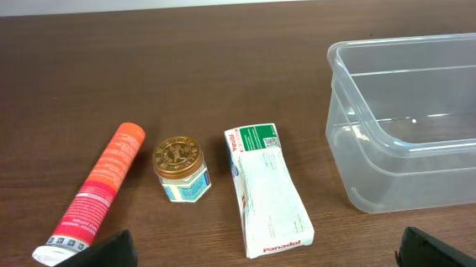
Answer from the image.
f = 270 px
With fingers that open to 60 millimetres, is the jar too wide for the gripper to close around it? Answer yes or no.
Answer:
no
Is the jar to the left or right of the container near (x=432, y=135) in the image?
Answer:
left
